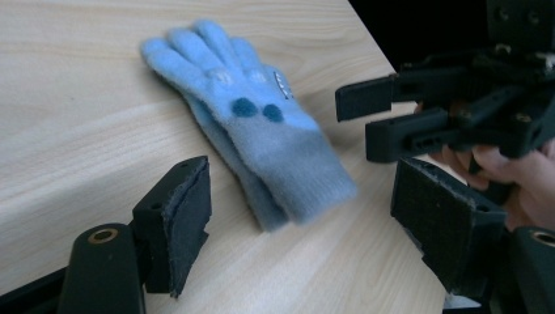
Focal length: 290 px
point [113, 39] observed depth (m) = 0.140
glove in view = true
